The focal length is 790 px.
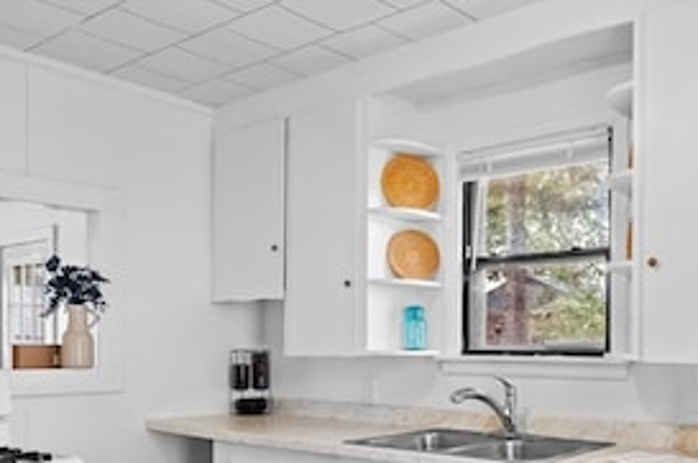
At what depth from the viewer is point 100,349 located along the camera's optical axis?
12.0 feet

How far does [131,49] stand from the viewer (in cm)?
349

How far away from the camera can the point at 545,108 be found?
3175mm

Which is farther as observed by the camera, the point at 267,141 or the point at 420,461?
the point at 267,141

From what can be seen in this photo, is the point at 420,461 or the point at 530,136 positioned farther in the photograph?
the point at 530,136

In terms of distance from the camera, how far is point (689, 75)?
2.35 metres

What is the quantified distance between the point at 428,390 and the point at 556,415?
68cm

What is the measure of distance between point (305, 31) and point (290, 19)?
12 centimetres

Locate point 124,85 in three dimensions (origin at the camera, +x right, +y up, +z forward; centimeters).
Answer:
(-99, 64, 389)

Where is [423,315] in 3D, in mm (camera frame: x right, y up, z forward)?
(331, -371, 3420)

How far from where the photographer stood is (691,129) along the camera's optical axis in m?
2.32

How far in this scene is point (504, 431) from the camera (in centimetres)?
303

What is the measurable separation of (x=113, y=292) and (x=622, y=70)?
7.83 feet

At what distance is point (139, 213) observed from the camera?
12.7ft

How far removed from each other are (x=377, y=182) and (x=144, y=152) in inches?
46.9

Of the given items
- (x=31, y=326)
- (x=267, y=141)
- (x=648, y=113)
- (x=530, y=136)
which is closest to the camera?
(x=648, y=113)

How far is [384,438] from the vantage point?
297cm

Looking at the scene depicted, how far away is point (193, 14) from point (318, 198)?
2.90 ft

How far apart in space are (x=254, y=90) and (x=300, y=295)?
1.02m

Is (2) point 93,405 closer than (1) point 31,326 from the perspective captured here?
Yes

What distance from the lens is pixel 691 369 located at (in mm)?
2574

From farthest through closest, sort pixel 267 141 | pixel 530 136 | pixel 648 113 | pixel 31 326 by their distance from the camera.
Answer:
pixel 31 326
pixel 267 141
pixel 530 136
pixel 648 113

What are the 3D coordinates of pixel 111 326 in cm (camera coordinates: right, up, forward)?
(-103, -44, 371)
